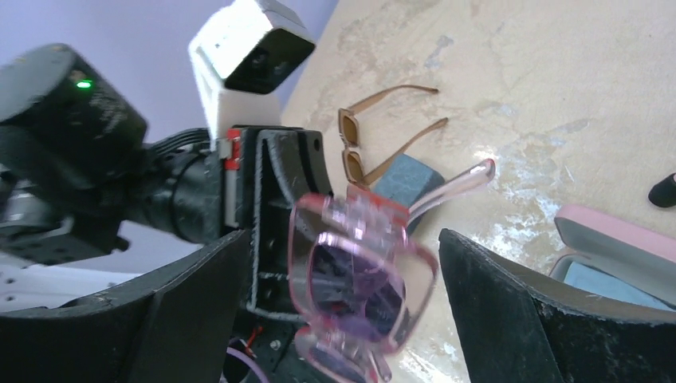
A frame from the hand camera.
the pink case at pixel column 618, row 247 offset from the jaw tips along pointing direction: 5.0 cm.
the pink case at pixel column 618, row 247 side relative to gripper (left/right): Right.
